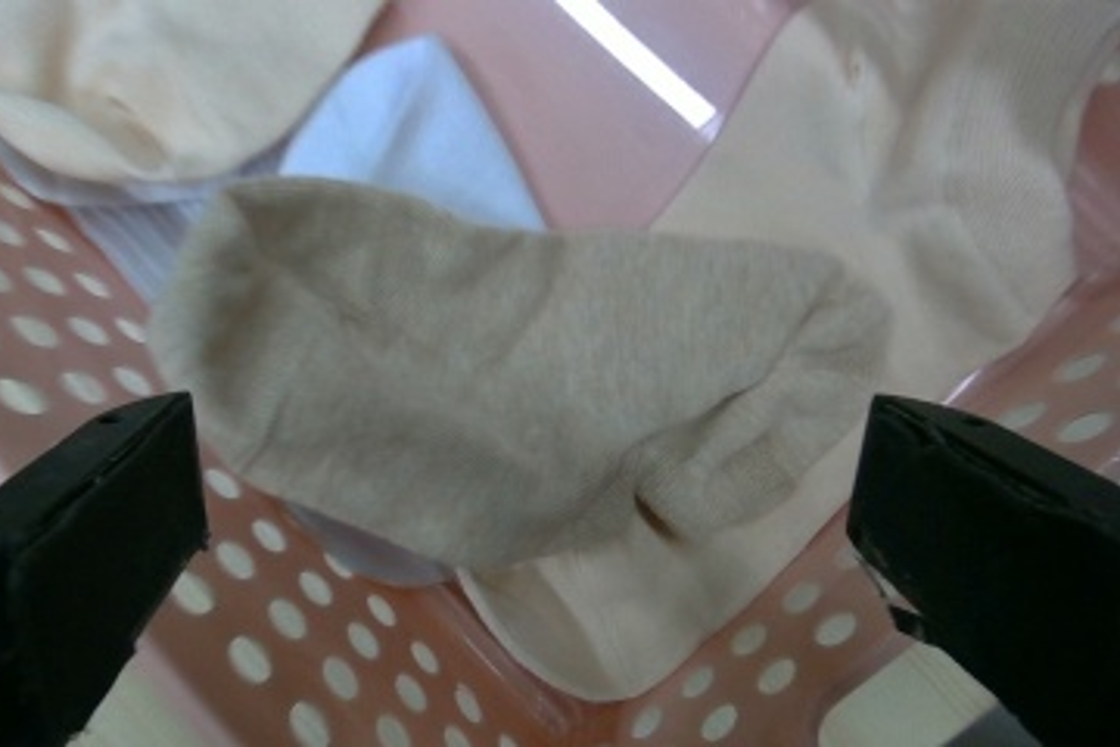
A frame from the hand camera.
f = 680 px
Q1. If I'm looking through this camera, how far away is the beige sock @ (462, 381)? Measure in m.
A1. 0.15 m

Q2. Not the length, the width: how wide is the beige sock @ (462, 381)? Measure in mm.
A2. 77 mm

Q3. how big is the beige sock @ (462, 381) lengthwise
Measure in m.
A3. 0.15 m

